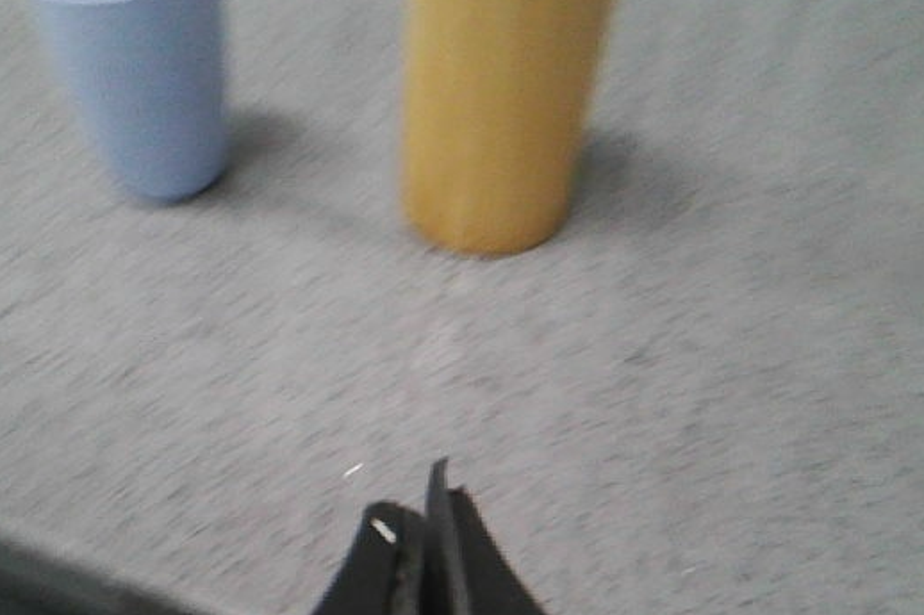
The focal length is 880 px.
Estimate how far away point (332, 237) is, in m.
0.394
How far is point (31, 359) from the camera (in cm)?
34.5
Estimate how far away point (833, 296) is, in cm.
36.9
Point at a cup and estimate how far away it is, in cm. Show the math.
Location: (134, 52)
Edge pixels: (50, 58), (222, 58)
Span in the image = 222 - 50 = 172 px
True span ≈ 6.8 cm
Distance from the camera = focal length × true span / span in the image = 880 × 6.8 / 172 = 34.8 cm
